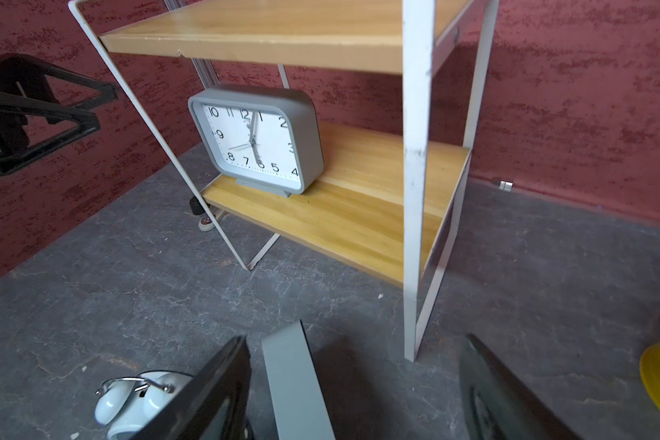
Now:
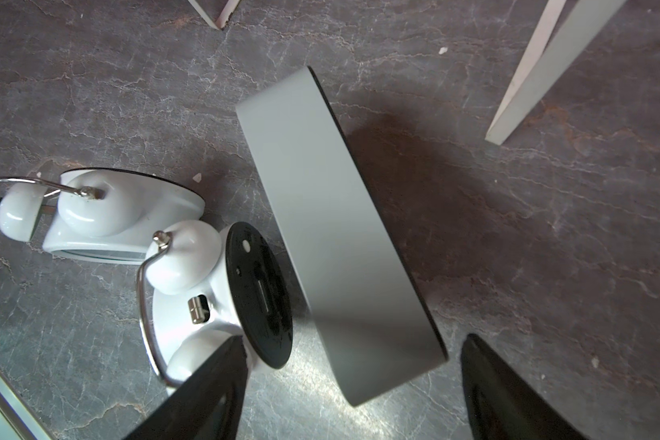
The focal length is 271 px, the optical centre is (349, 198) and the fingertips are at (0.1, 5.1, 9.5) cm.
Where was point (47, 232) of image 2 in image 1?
[119, 416]
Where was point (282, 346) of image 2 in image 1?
out of view
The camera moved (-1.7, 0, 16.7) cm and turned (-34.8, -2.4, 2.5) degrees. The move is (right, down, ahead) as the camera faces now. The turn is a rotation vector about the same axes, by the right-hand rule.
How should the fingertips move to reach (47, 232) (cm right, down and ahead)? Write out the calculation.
In image 1: (119, 416)
Lens distortion: small
Corrected for the turn = (119, 416) rotated by (34.8, 2.4, -2.5) degrees = (190, 221)
Shift in x = 190 − 47 = 143 px
Pixels from centre = 190 − 349 = -159 px
Depth = (focal length × move right − pixels from centre × move ahead) ÷ shift = (271 × (-1.7) − (-159) × 16.7) ÷ 143 = (-460.7 − (-2655.3)) ÷ 143 = 2194.6 ÷ 143 = 15.3 cm
Right of the camera = (x − centre x) × depth ÷ focal length = (47 − 349) × 15.3 ÷ 271 = -17.1 cm
Down from the camera = (y − centre y) × depth ÷ focal length = (232 − 198) × 15.3 ÷ 271 = 1.9 cm
Offset = (right, down, depth) − fingertips = (-17.1, 1.9, 15.3) − (0.1, 5.1, 9.5) = (-17.2, -3.2, 5.8) cm
Would the fingertips close on that exact spot? no
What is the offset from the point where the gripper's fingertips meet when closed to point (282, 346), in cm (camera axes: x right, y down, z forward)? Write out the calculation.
In image 1: out of view, so can't triangulate
Depth ≈ 16.5 cm
Right of the camera ≈ -4.1 cm
Down from the camera ≈ 8.4 cm
Offset = (right, down, depth) − fingertips = (-4.1, 8.4, 16.5) − (0.1, 5.1, 9.5) = (-4.2, 3.3, 7.0) cm
Would the fingertips close on that exact spot? no
